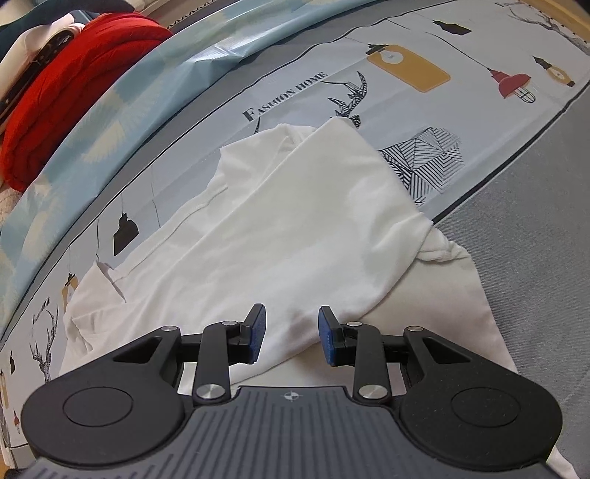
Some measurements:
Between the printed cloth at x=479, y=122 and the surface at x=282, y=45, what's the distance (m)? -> 0.348 metres.
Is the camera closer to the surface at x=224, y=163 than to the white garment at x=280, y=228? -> No.
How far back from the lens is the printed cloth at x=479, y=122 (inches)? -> 8.8 inches.
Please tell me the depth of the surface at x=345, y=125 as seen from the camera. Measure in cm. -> 24.5 centimetres.
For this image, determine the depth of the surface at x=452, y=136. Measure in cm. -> 23.1 centimetres.
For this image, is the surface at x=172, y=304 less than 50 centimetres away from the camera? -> Yes.
